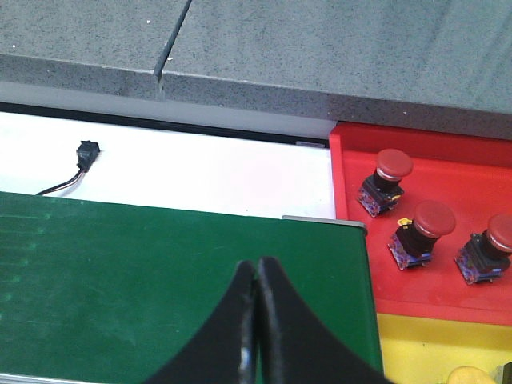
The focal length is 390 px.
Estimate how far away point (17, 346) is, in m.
0.275
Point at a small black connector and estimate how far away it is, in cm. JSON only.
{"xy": [88, 151], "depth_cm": 47.5}
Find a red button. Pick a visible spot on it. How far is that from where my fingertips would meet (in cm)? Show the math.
Where the fingertips would meet: at (261, 289), depth: about 11.7 cm
Red button: at (434, 219), depth: about 36.1 cm
Forward = object depth - fingertip depth = 36.1 - 11.7 = 24.4 cm
Right of the fingertips: about 16.1 cm
Down from the fingertips: about 0.1 cm
Straight-line distance = sqrt(forward^2 + right^2 + down^2) = sqrt(24.4^2 + 16.1^2 + 0.1^2) = 29.2 cm
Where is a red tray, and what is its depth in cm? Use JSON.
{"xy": [462, 172], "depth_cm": 51.2}
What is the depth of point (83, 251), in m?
0.325
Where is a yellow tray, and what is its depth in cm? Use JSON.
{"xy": [424, 348], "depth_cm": 35.9}
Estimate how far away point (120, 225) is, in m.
0.344
